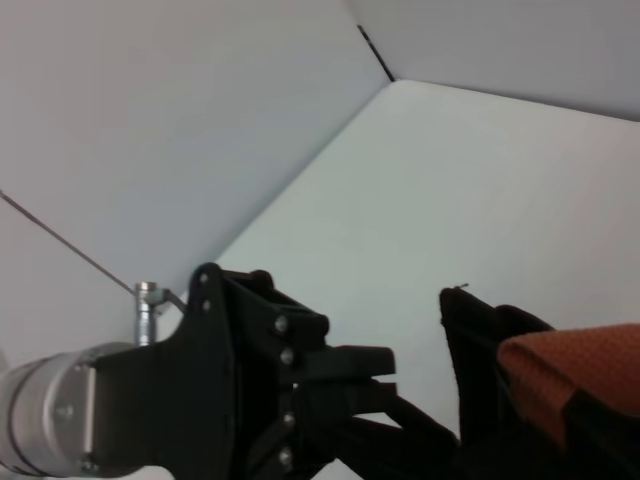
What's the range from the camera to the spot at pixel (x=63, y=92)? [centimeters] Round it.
Around 57 cm.
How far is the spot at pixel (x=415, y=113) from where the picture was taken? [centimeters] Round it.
About 68 cm.
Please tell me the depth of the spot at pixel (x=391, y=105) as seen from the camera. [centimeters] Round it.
I'd estimate 72 cm.
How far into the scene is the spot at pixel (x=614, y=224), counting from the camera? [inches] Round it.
Approximately 18 in.
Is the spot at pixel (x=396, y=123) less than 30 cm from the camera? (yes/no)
no
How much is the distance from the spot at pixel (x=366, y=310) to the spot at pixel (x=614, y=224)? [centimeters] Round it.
My estimate is 21 cm.
